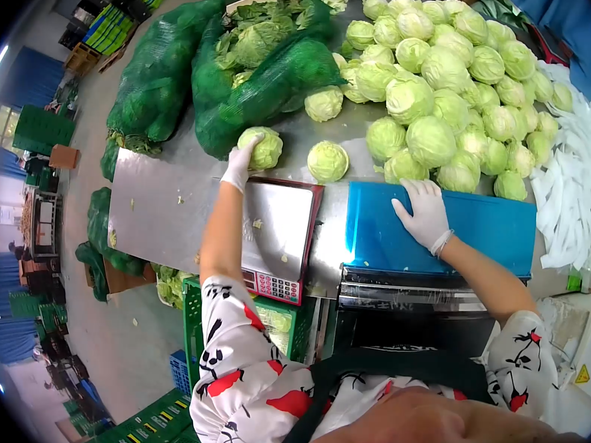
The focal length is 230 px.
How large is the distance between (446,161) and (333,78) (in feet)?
1.093

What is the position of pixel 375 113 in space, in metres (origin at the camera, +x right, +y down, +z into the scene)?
(0.240, -0.329, 0.617)

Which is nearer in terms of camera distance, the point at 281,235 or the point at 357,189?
the point at 357,189

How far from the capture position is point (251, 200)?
56.5 cm

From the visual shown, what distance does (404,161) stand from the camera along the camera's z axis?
45.0 centimetres

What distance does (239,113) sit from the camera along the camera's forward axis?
515mm

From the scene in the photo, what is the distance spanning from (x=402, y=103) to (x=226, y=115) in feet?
1.352

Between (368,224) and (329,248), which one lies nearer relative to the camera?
(368,224)

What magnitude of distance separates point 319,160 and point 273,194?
136mm

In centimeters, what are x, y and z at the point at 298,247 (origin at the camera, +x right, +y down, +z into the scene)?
(0.7, 6.0, 53.6)

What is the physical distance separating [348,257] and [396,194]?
25.2 cm

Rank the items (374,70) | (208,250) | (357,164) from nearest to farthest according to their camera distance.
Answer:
(208,250) < (374,70) < (357,164)

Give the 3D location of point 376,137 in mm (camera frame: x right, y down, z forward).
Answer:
(190, -201, 497)

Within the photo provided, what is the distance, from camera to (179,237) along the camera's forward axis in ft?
2.565

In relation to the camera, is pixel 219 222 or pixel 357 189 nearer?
pixel 219 222

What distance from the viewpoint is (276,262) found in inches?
21.59

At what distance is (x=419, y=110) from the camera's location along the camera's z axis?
1.220 feet

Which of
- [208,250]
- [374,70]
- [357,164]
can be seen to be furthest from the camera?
[357,164]

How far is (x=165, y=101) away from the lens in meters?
0.686

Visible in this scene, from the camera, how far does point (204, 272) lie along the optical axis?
37.4 cm

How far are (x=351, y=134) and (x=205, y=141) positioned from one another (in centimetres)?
42.1

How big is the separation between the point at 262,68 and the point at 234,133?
183 millimetres

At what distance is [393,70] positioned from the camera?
42.0cm
